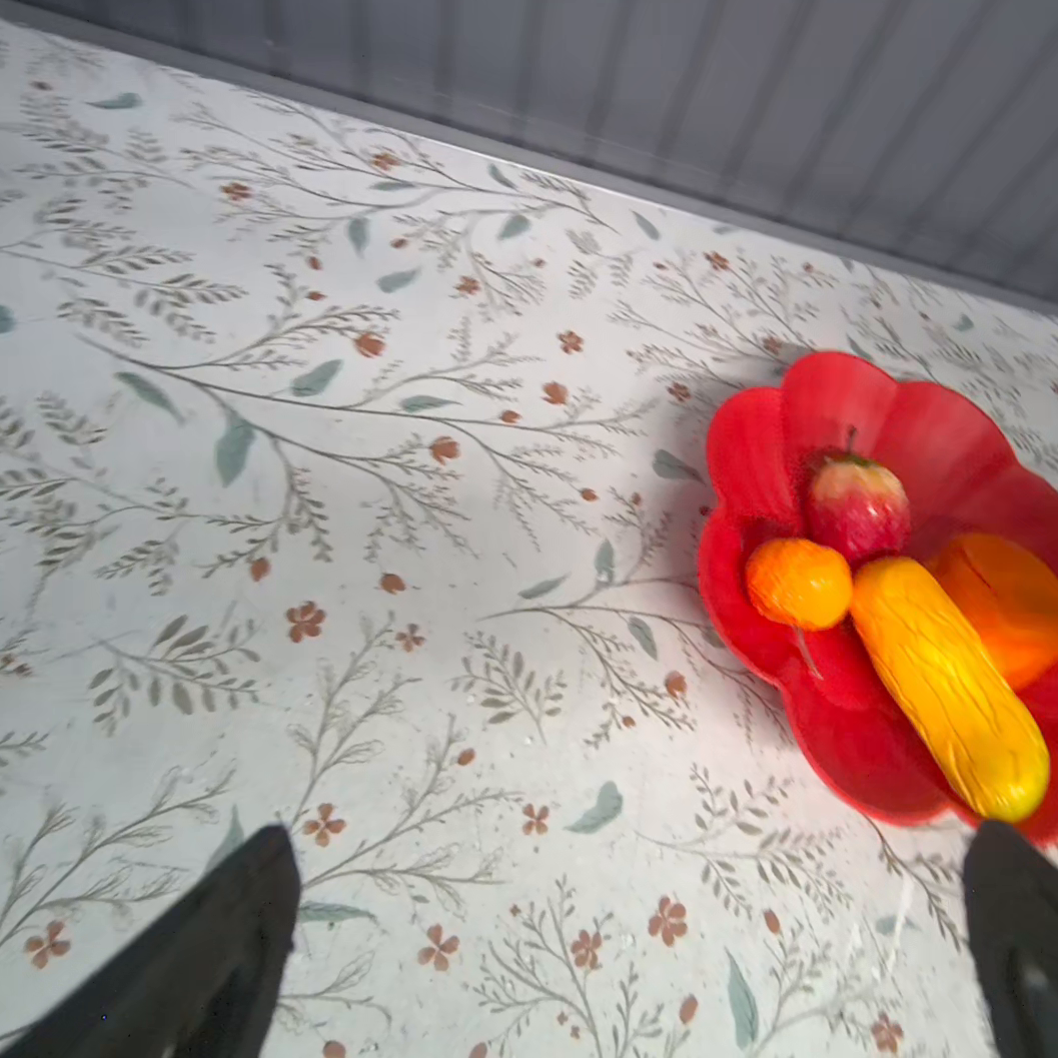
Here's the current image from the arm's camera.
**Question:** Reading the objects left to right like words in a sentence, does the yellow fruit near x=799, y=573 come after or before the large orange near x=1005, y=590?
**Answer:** before

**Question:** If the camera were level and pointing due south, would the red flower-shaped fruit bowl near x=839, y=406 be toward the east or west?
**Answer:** west

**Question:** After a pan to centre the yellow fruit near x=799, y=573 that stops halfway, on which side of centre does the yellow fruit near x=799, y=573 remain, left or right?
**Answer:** right

